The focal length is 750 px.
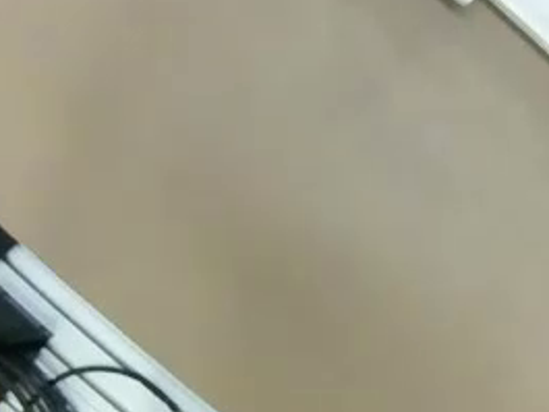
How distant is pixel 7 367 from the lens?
1.767 ft

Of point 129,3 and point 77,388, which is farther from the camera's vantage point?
point 77,388

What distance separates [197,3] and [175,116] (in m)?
0.06

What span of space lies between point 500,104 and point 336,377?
17.8 centimetres

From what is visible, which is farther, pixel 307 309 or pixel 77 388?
pixel 77 388

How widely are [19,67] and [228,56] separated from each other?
12.0cm

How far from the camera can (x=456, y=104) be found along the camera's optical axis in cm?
40.0

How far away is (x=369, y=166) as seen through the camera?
1.323 ft

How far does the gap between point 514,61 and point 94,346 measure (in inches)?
14.53

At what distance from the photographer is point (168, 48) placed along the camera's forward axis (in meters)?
0.40

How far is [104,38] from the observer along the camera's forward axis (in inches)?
15.90

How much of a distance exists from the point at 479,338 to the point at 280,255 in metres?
0.12

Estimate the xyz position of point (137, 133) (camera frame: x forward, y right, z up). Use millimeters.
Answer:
(406, -75, 40)

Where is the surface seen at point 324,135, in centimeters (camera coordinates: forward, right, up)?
(40.3, 2.6, 3.8)

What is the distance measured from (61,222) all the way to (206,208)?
0.272 ft

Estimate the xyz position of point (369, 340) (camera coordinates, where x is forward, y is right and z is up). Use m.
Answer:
(0.408, 0.052, -0.074)

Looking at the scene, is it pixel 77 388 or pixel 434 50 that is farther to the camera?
pixel 77 388

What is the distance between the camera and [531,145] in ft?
1.31

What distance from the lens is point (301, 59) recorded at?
40.1 cm

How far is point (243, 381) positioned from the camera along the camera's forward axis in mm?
410

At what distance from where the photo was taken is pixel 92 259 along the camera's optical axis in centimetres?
41.0
